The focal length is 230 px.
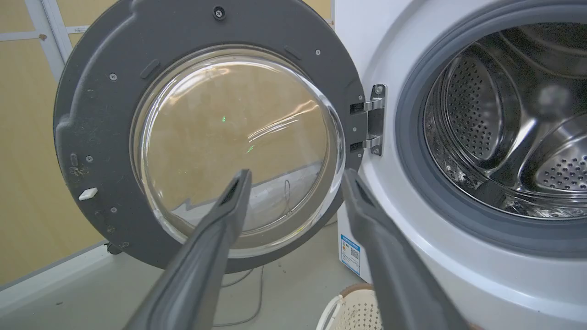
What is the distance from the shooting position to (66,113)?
0.258 metres

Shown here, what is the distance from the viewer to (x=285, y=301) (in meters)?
0.639

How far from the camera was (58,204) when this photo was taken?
0.723 m

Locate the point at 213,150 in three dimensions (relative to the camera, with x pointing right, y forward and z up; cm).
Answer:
(-11.2, 31.5, 1.9)

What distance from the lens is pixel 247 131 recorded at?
32.1 cm

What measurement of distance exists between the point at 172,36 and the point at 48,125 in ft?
2.274

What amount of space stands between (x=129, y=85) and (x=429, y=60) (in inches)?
16.78

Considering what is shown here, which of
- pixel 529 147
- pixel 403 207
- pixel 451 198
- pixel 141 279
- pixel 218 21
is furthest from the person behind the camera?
pixel 141 279

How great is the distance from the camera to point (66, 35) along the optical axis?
0.576 metres

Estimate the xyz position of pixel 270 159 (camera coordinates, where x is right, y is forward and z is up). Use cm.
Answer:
(-3.3, 33.5, 0.6)

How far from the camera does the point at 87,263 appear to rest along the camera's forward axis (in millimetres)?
822

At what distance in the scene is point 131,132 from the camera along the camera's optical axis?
28.7 centimetres

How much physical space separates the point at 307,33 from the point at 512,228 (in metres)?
0.430

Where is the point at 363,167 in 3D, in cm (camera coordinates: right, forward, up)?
(16.0, 50.4, -0.9)

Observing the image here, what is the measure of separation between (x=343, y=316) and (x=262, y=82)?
0.499 metres

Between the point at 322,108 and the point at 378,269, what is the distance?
0.955 ft

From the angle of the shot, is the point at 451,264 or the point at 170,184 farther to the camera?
the point at 451,264

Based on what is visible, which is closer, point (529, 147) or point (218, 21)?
point (218, 21)

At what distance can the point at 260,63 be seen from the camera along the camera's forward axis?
0.311 meters

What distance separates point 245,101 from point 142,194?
198 mm

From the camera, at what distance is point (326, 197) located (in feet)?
1.146

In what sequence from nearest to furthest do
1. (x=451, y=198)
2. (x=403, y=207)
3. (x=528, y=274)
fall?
(x=528, y=274)
(x=451, y=198)
(x=403, y=207)

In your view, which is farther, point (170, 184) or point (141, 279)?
point (141, 279)
